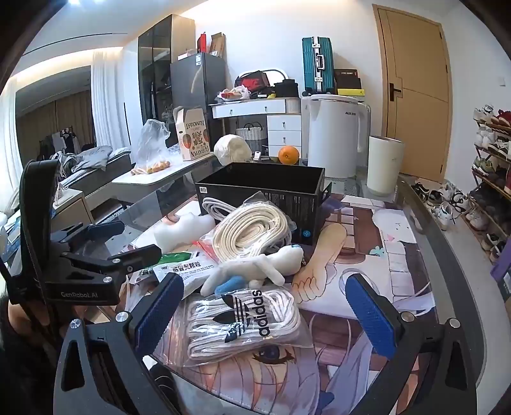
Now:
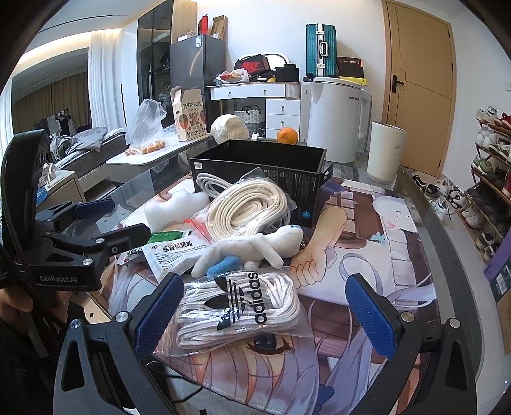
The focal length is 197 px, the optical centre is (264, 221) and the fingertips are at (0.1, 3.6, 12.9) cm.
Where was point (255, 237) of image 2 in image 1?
[258, 258]
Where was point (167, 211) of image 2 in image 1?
[176, 233]
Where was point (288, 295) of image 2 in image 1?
[289, 309]
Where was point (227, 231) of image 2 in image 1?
[232, 252]
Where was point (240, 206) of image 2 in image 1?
[244, 229]
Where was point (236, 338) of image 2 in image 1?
[242, 349]
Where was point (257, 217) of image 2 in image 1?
[260, 238]
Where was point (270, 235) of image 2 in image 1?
[272, 255]
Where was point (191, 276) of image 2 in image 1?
[200, 295]
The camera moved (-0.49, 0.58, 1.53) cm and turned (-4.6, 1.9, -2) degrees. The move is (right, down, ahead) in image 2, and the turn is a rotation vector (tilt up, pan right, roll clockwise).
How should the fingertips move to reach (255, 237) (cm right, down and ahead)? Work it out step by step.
In image 1: (258, 258)
Lens distortion: small
Without the rotation = (258, 258) rotated by (4.6, -1.9, 2) degrees = (251, 242)
Shift in y = 242 - 237 = 5 px, too small to triangulate
Depth ≈ 17.1 cm
Right of the camera = (x - centre x) * depth / focal length = (255 - 264) * 17.1 / 197 = -0.8 cm
Down from the camera = (y - centre y) * depth / focal length = (237 - 221) * 17.1 / 197 = 1.4 cm
From the fingertips = (right, down, depth) - fingertips = (-0.8, 1.4, 17.1) - (0.1, 3.6, 12.9) = (-0.9, -2.2, 4.2) cm
Is that point where the fingertips would close? no
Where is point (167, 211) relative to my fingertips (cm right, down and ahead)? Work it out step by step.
In image 1: (176, 233)
Lens distortion: small
Without the rotation = (176, 233) rotated by (4.6, -1.9, 2) degrees = (168, 214)
Shift in y = 214 - 211 = 3 px, too small to triangulate
Depth ≈ 23.6 cm
Right of the camera ≈ -12.8 cm
Down from the camera ≈ -1.3 cm
From the fingertips = (right, down, depth) - fingertips = (-12.8, -1.3, 23.6) - (0.1, 3.6, 12.9) = (-12.9, -4.9, 10.7) cm
Is that point where the fingertips would close? no
